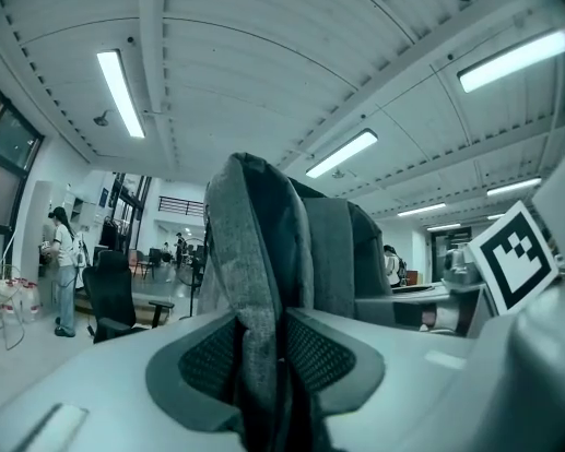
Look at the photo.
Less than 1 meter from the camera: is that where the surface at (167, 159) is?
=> No.
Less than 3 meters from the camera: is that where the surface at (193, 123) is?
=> Yes.
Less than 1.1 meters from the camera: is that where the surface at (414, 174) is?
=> No.
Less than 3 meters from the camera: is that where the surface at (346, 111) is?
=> Yes.
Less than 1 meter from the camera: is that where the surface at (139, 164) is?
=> No.
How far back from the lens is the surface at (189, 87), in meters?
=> 1.327 meters.
